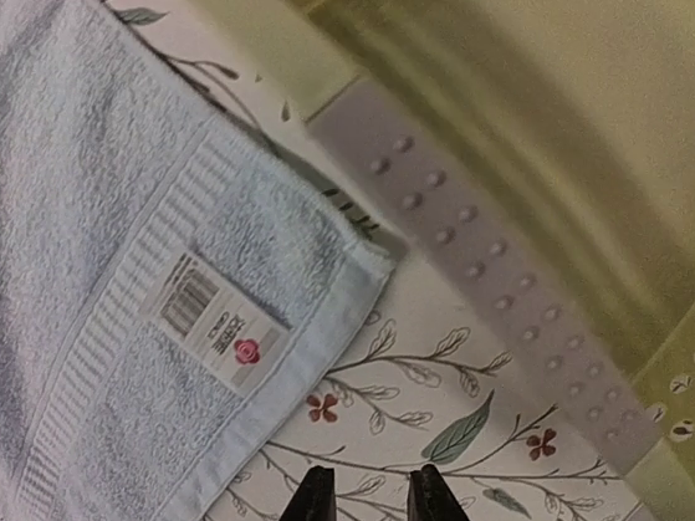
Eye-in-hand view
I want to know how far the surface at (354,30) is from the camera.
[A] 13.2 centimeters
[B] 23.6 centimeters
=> A
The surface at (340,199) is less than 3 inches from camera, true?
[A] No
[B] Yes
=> A
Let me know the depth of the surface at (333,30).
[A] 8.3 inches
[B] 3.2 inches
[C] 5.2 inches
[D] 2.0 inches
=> C
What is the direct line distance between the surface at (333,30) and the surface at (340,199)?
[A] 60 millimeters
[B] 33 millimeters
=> A
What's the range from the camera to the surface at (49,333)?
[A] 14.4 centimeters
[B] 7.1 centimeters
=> A
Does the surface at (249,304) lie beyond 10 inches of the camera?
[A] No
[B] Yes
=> A
